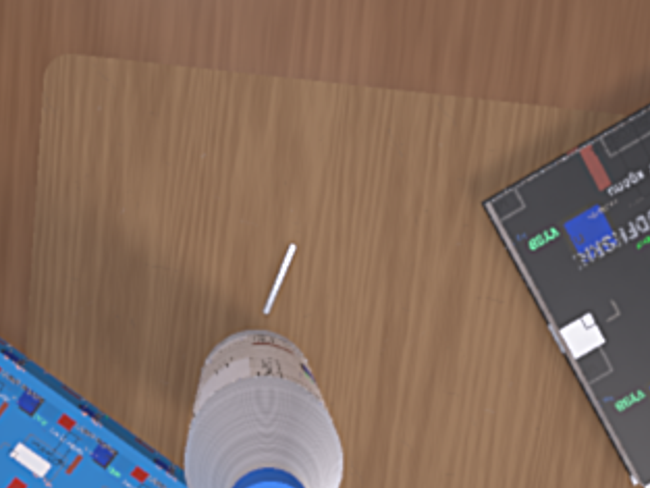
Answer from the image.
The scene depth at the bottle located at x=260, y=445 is 0.268 metres.
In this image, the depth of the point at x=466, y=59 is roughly 0.425 metres.
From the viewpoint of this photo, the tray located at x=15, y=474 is 0.405 metres away.
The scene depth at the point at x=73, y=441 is 0.408 metres.
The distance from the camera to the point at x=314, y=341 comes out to 0.424 metres.
